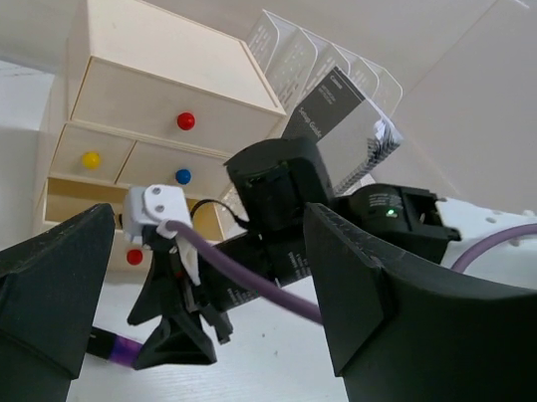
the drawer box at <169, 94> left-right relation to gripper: left
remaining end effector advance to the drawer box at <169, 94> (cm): 22
